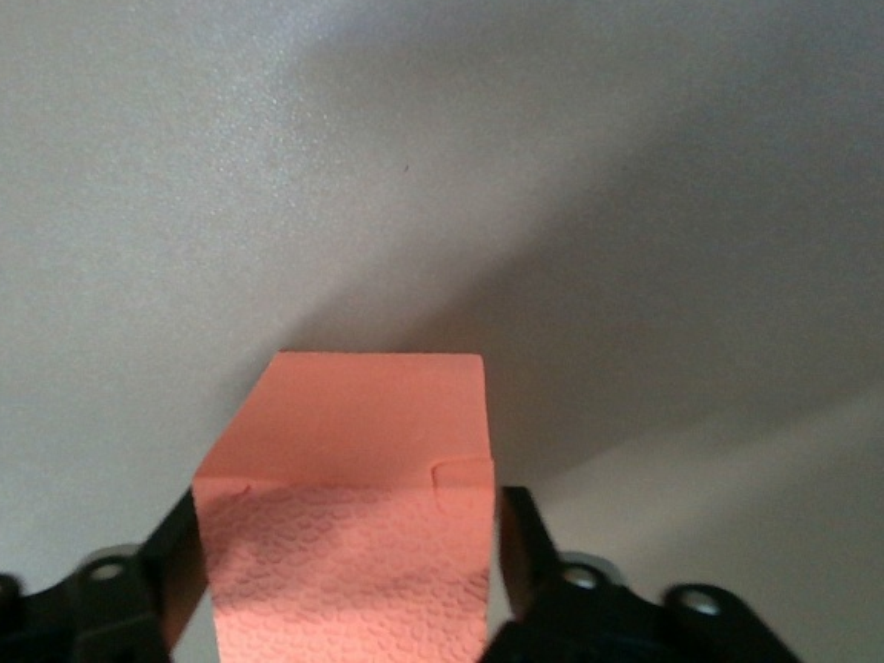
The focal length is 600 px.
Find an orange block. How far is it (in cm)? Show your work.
Location: (343, 493)
Edges: (197, 507), (493, 507)
Span in pixels = 493 - 197 = 296 px
Real span ~ 5.9 cm
Distance from the camera = focal length * real span / span in pixels = 600 * 5.9 / 296 = 12.0 cm
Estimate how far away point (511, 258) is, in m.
0.159
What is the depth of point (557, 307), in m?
0.162
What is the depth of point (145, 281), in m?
0.169
